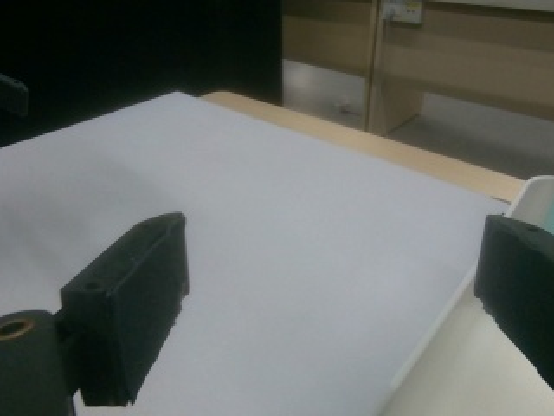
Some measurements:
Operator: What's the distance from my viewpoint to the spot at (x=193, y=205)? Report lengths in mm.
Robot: Approximately 392 millimeters.
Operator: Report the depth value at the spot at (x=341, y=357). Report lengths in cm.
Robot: Approximately 23.8 centimeters.
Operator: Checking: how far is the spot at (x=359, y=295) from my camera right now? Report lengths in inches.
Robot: Maybe 11.0 inches.
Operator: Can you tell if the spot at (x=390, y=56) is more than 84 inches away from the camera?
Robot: No.
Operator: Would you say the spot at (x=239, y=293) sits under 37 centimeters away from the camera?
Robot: Yes.
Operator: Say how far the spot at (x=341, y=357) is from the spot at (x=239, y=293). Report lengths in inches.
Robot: Best guess: 3.6 inches.
